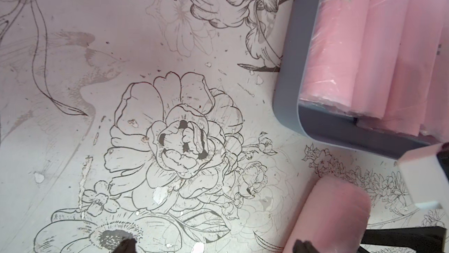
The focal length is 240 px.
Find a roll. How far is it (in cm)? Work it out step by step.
Pixel: (334, 54)
Edge pixels: (319, 5), (366, 15)
Size in the image = √((366 - 319)² + (15 - 5)²) = 48 px
Actual size ≈ 3.7 cm
Depth = focal length · actual size / size in the image = 240 · 3.7 / 48 = 18.5 cm
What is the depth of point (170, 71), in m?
0.177
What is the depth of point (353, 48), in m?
0.176
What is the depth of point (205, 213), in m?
0.197
